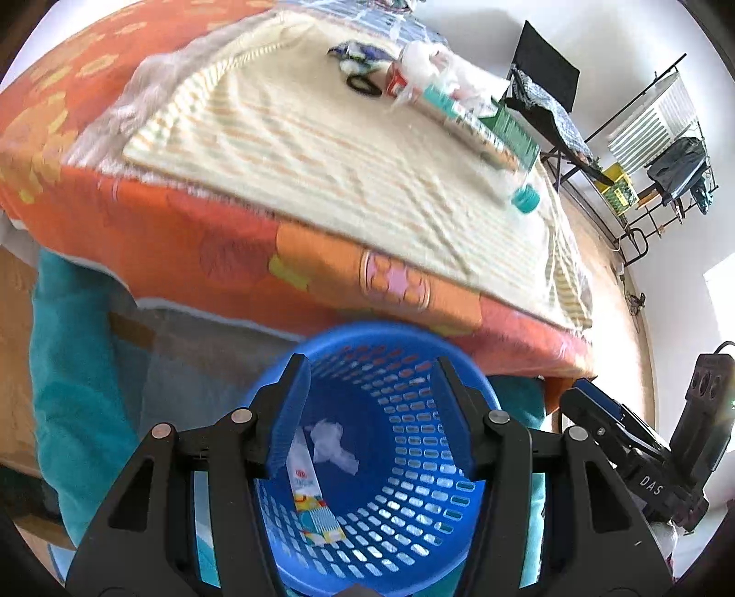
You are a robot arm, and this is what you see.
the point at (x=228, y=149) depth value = 156mm
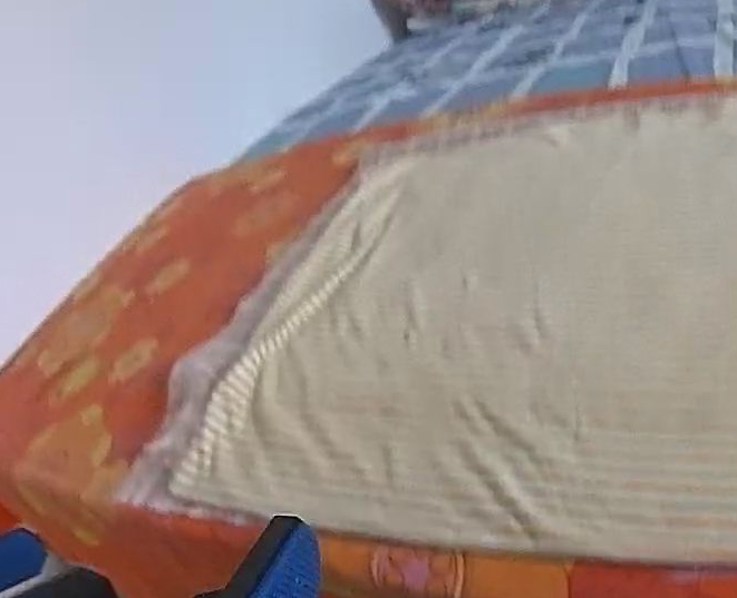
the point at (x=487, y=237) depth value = 544mm
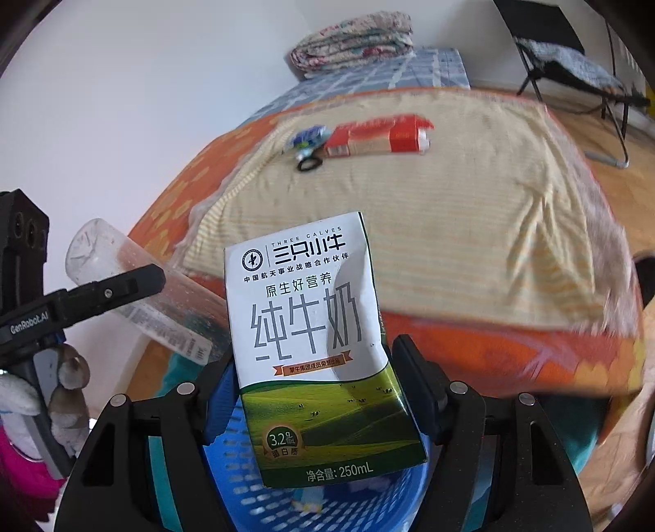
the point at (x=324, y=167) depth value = 344mm
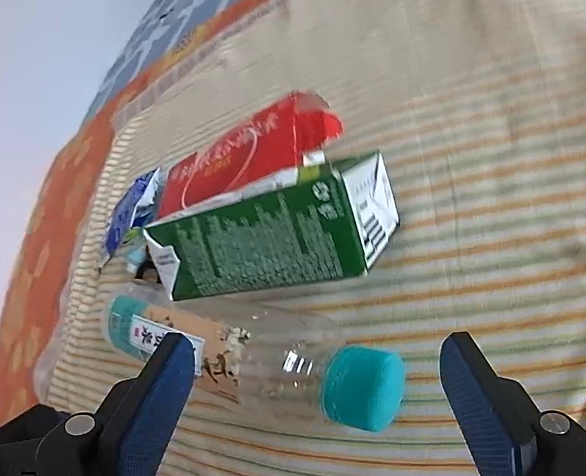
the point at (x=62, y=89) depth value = 1002mm
